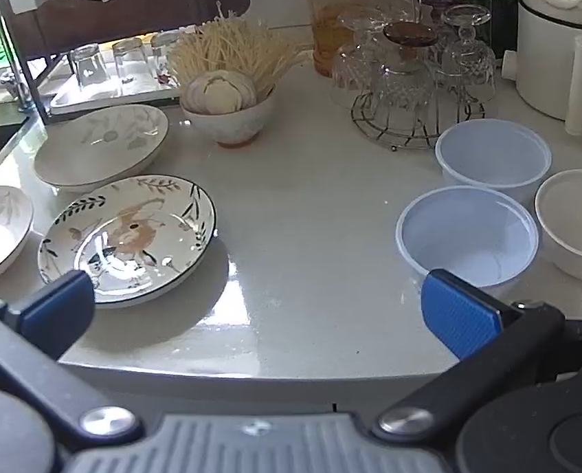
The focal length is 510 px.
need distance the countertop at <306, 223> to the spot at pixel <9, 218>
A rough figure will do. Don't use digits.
Thirty-five centimetres
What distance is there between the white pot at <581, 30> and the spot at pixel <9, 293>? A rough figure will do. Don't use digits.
Sixty-eight centimetres
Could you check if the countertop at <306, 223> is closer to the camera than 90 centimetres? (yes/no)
Yes
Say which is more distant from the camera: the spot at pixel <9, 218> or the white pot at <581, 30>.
The spot at pixel <9, 218>
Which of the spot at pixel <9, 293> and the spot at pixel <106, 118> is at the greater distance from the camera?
The spot at pixel <106, 118>
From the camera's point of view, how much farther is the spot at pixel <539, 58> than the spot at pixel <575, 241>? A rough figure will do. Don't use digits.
Eleven centimetres
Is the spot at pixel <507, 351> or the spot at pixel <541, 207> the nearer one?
The spot at pixel <507, 351>
